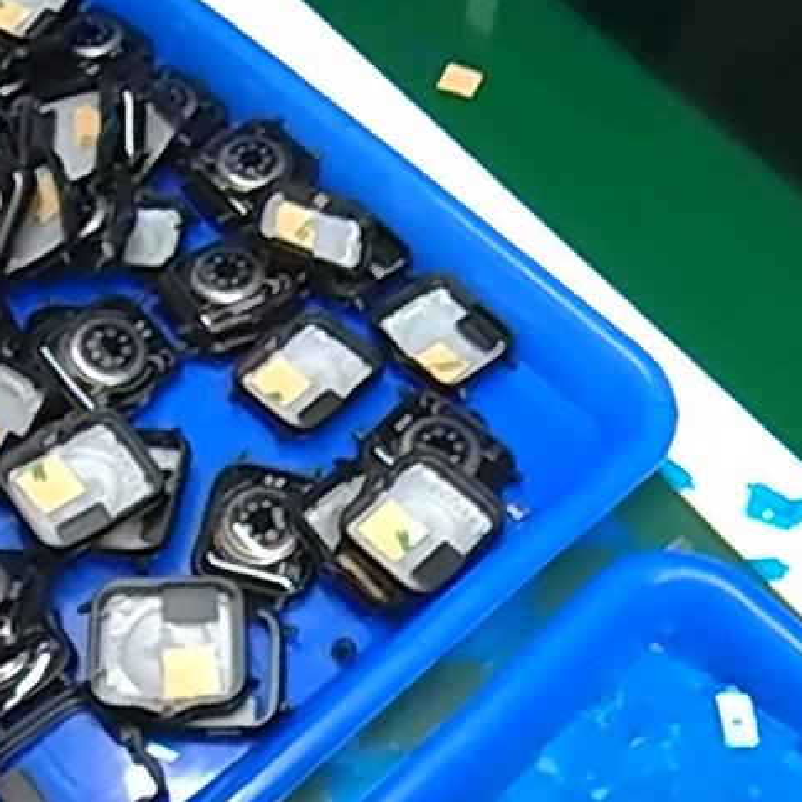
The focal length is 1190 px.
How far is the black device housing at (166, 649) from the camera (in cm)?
33.2
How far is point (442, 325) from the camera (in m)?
0.405
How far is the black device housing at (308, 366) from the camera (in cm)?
39.6
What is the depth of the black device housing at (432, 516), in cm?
35.5
